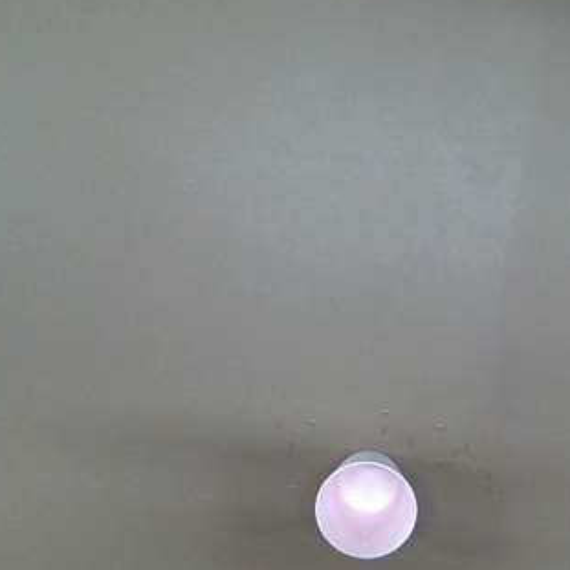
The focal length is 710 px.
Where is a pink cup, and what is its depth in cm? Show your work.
Position in the image: (365, 504)
Opposite edges: (331, 472), (403, 544)
Span in pixels = √((403 - 331)² + (544 - 472)²) = 102 px
Real span ≈ 8.7 cm
Depth = focal length × real span / span in pixels = 710 × 8.7 / 102 = 60.6 cm
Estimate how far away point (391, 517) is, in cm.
59.6
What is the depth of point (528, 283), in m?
0.596
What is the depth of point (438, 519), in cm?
62.5
